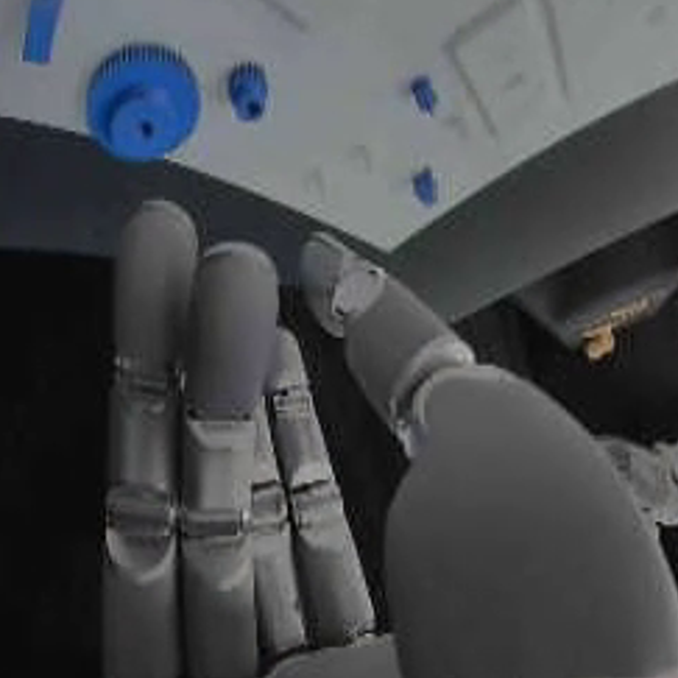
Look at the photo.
Determine whether the gear at pixel (143, 101) or the spot at (447, 115) is closer to the camera. gear at pixel (143, 101)
Find the depth of the spot at (433, 244). Report lengths in millimeters. Number only. 449
How far does the spot at (640, 283) lie from the point of view of this shot (millimeters)? Number only. 1026
The spot at (82, 188) or the spot at (378, 246), which one's closer? spot at (82, 188)
What's the z-distance of the spot at (537, 26) from the camera (millimeters)? Number only. 191
Please verify whether the lens is less than 540mm from the spot at (590, 160). (Y/N) Y
